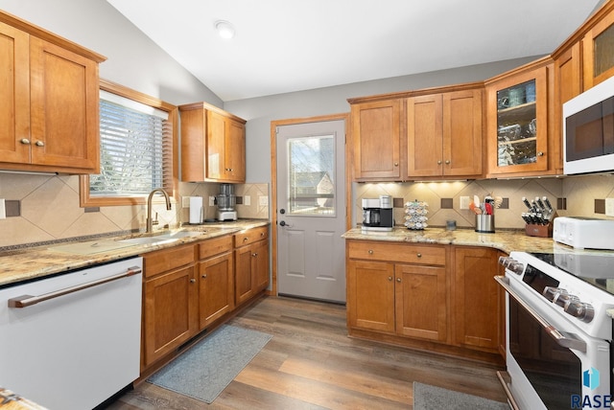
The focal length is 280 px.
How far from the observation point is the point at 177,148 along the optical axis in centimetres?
301

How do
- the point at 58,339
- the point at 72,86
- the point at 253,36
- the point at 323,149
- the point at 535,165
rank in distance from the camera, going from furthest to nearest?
the point at 323,149
the point at 253,36
the point at 535,165
the point at 72,86
the point at 58,339

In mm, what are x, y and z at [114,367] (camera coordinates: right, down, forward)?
(-1150, 972, 1655)

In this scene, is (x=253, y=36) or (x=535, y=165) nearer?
(x=535, y=165)

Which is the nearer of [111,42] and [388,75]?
[111,42]

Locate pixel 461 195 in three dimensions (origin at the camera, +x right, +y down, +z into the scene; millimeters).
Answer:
(1537, -90, 2748)

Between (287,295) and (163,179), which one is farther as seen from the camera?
(287,295)

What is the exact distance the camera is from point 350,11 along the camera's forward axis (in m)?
2.23

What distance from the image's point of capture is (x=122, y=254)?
1.69 m

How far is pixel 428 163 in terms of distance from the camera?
255 centimetres

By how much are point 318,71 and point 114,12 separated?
190 centimetres

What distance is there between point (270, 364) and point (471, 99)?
9.14 ft

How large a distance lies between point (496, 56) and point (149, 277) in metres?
3.49

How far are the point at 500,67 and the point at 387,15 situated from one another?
4.17 ft

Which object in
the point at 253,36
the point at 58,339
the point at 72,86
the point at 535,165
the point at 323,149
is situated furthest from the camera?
the point at 323,149

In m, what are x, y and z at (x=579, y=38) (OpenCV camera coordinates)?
(1.67, -1.02, 1.69)

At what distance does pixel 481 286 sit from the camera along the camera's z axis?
2117 millimetres

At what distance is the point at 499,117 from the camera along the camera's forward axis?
7.57 feet

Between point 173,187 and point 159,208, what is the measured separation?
281 mm

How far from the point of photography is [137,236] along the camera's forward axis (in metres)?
2.35

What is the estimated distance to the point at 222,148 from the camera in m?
3.20

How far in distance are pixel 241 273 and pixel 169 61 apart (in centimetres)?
237

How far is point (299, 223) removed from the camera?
3.45 meters
